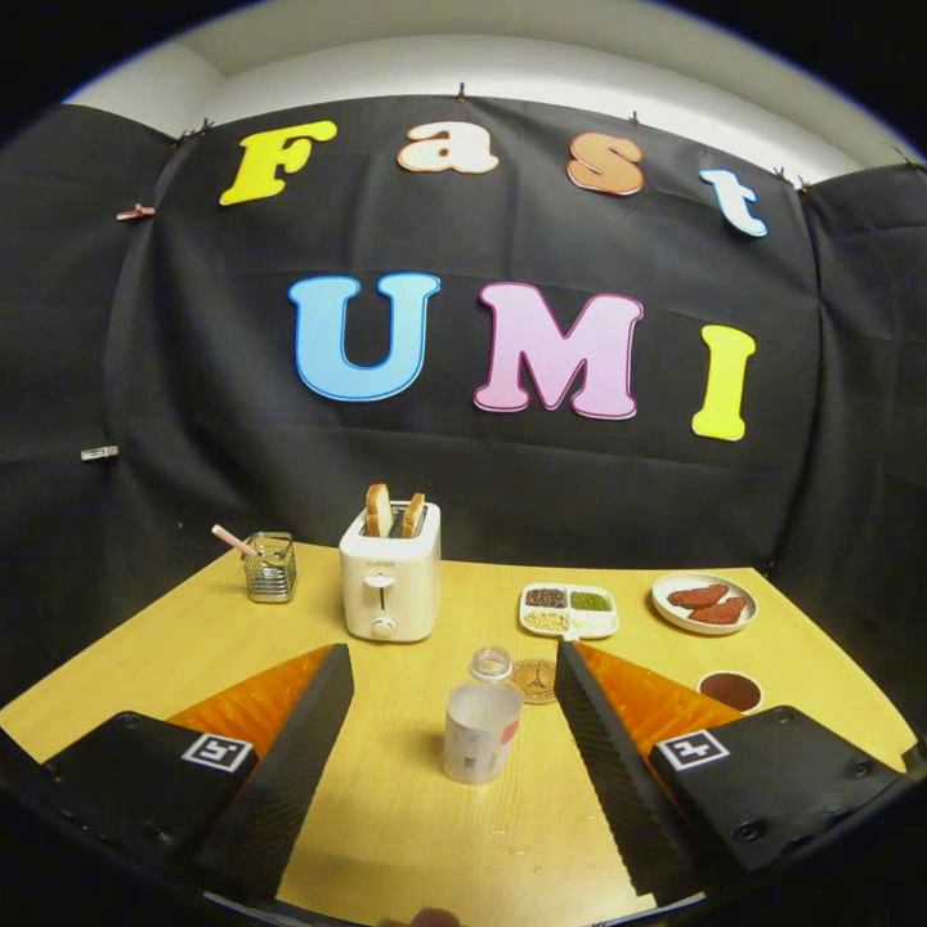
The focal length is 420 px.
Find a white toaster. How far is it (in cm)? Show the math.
Position in the image: (392, 564)
Edge pixels: (342, 574), (440, 572)
Apparent size = sqrt((440 - 342)^2 + (574 - 572)^2) = 98 px
Actual size: about 12.3 cm
Depth = focal length * actual size / apparent size = 420 * 12.3 / 98 = 52.7 cm
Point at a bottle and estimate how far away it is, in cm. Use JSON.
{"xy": [483, 703], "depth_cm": 26.7}
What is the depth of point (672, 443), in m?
0.876
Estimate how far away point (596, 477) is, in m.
0.884
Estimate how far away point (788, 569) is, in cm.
95.1
